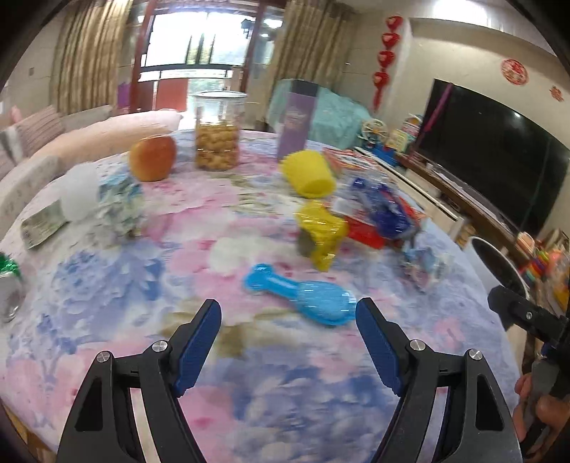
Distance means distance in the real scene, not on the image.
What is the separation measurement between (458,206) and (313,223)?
1.33 m

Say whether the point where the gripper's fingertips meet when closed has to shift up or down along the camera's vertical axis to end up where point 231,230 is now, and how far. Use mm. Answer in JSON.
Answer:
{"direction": "up", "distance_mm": 54}

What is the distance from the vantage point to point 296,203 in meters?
0.37

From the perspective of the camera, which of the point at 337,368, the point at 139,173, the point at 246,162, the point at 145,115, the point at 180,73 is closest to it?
the point at 337,368

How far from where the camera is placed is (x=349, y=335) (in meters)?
0.20

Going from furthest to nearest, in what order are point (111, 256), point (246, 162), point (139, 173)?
1. point (246, 162)
2. point (139, 173)
3. point (111, 256)

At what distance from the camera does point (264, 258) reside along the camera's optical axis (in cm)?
25.3

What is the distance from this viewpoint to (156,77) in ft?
7.00

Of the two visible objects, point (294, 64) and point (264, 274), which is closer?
point (264, 274)

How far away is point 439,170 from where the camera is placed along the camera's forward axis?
1241mm

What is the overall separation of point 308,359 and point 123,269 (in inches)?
8.44

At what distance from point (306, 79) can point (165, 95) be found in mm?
2159

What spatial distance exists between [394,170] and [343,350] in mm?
1599

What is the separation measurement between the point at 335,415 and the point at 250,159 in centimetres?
51.8

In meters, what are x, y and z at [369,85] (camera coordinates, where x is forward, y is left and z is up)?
(1.700, -0.836, 1.632)

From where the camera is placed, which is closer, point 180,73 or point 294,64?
point 294,64

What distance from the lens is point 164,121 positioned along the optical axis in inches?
49.86

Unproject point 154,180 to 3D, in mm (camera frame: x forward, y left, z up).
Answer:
(342, 248, 121)

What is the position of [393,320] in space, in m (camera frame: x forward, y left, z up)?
(0.219, -0.119, -0.085)

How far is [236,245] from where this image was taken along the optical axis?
0.858ft

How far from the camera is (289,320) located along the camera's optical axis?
0.655ft

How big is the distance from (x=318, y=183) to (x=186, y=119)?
10.034 ft

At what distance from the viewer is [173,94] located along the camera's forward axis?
8.051ft

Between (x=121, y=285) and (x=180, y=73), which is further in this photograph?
(x=180, y=73)

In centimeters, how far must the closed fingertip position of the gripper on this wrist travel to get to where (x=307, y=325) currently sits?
8.2

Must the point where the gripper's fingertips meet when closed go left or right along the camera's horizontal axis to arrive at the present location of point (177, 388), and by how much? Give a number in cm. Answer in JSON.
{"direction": "left", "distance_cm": 3.7}

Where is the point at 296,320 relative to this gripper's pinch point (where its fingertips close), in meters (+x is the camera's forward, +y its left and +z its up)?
(0.071, -0.008, -0.037)
